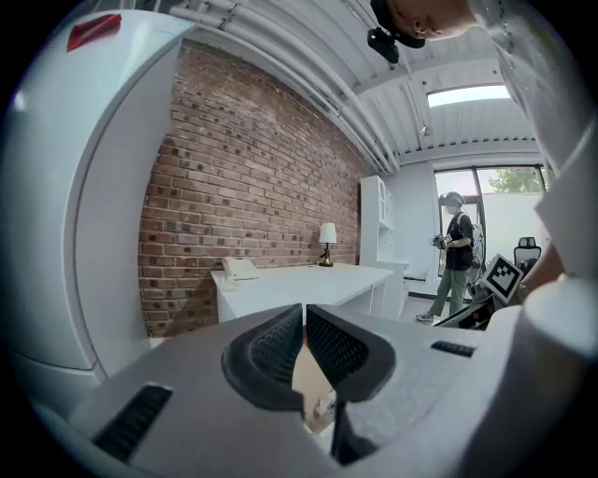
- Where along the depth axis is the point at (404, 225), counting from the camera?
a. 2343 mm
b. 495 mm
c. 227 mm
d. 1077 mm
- a
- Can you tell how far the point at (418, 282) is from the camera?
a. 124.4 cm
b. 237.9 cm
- a
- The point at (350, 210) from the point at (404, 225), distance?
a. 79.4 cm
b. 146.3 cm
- b
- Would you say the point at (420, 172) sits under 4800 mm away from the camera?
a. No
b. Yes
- b
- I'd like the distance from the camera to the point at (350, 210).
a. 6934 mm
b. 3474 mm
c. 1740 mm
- c
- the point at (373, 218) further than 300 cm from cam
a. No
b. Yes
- a
